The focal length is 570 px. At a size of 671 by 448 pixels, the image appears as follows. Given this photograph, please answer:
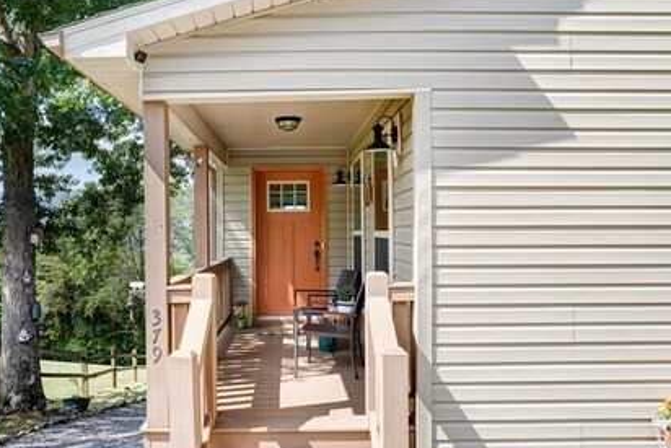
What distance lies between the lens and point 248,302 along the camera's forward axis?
314 inches

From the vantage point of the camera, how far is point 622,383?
395 cm

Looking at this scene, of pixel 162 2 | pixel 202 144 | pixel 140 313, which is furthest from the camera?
pixel 140 313

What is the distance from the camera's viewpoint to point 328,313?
17.2 ft

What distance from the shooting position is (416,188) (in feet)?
12.7

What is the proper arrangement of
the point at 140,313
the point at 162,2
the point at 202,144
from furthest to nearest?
the point at 140,313, the point at 202,144, the point at 162,2

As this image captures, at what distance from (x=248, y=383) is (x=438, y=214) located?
2257 mm

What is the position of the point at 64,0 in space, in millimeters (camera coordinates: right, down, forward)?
(-3498, -2872, 7212)

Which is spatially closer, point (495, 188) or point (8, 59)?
point (495, 188)

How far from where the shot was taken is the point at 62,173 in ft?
33.6

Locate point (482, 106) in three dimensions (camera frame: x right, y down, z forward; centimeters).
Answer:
(96, -77, 390)

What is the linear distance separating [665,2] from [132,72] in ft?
11.7

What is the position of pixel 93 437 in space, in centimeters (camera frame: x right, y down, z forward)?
(-270, 238, 617)

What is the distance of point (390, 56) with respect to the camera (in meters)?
3.84

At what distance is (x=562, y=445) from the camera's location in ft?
12.8

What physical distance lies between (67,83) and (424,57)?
18.9 ft

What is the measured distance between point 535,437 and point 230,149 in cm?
552

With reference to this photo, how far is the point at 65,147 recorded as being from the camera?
354 inches

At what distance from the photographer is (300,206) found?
820 centimetres

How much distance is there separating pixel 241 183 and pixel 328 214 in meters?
1.30

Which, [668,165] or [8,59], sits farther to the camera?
[8,59]

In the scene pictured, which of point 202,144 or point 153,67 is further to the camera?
point 202,144

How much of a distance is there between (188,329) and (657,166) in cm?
324
